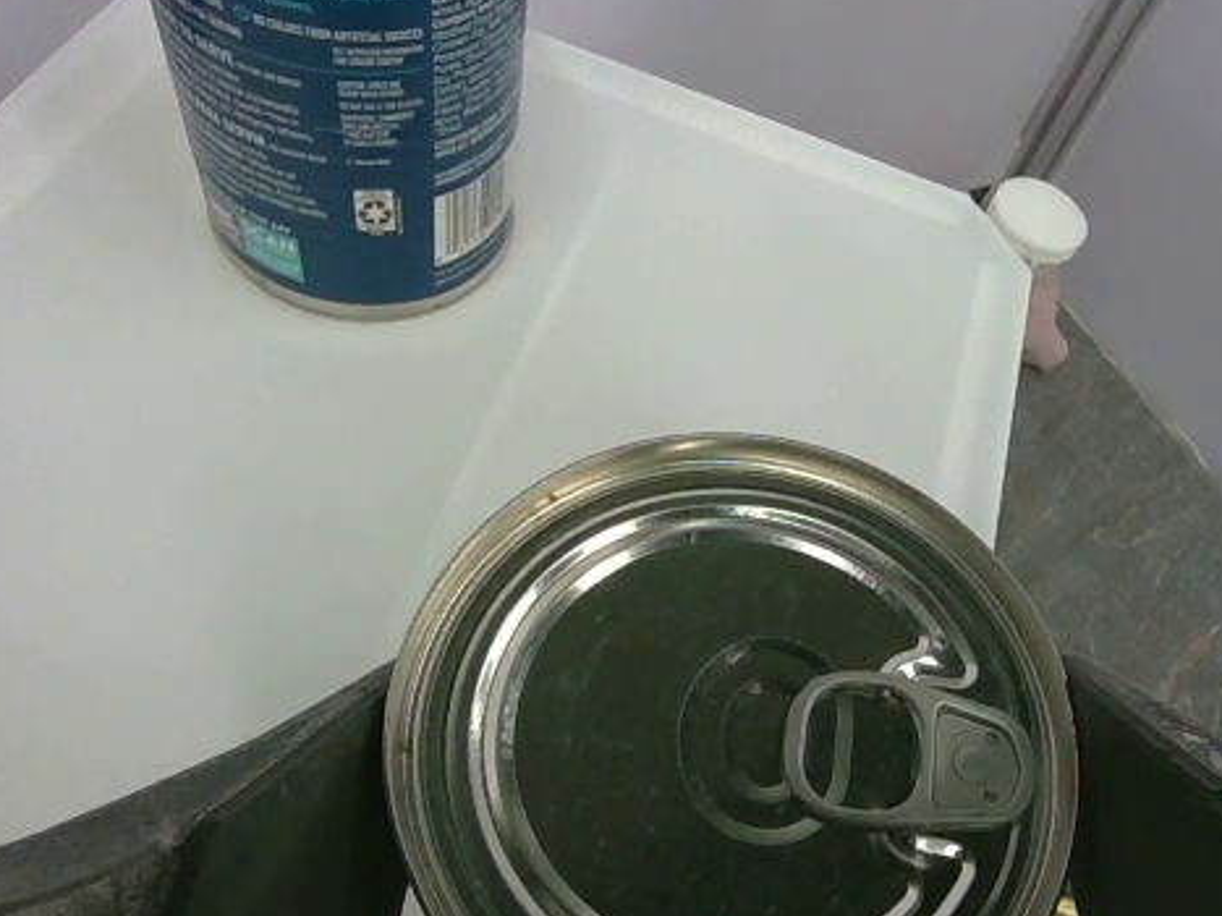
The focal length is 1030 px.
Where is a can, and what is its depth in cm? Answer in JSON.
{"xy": [346, 53], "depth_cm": 21.1}
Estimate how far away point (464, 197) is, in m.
0.261
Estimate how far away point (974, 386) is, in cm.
31.7
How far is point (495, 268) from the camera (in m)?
0.301
